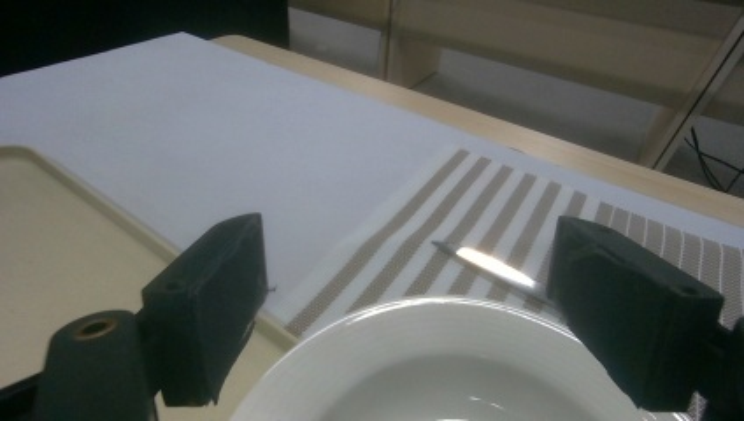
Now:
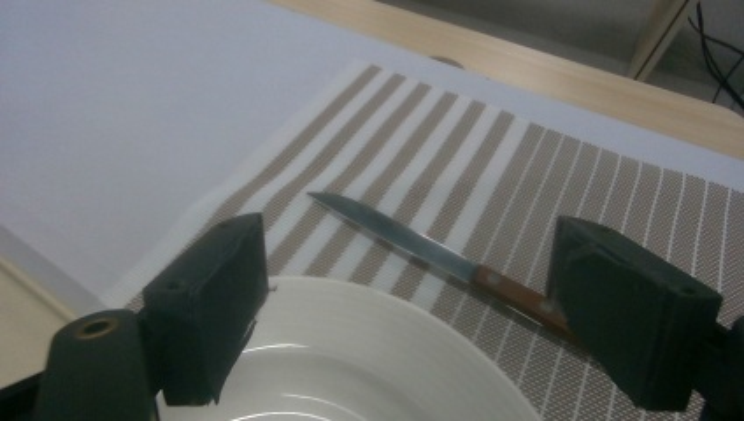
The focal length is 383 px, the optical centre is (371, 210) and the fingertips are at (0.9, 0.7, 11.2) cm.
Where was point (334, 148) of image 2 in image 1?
[445, 208]
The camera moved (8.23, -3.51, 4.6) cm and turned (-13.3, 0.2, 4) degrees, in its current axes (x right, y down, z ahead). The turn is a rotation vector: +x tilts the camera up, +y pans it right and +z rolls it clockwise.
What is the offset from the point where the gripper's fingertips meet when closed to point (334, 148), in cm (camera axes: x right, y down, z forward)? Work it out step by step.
In image 1: (445, 208)
Lens distortion: small
With the camera's turn undone = (445, 208) rotated by (13.3, -0.2, -4) degrees = (442, 112)
Parallax in x = 442 − 334 = 108 px
Pixels from centre = 442 − 371 = 71 px
Depth = (focal length × move right − pixels from centre × move ahead) ÷ parallax = (383 × 8.23 − 71 × 4.6) ÷ 108 = (3152.09 − 326.6) ÷ 108 = 2825.49 ÷ 108 = 26.2 cm
Right of the camera = (x − centre x) × depth ÷ focal length = (334 − 371) × 26.2 ÷ 383 = -2.5 cm
Down from the camera = (y − centre y) × depth ÷ focal length = (148 − 210) × 26.2 ÷ 383 = -4.2 cm
From the fingertips = (right, down, depth) − fingertips = (-2.5, -4.2, 26.2) − (0.9, 0.7, 11.2) = (-3.4, -4.9, 15.0) cm
Would closing now pinch that exact spot? no
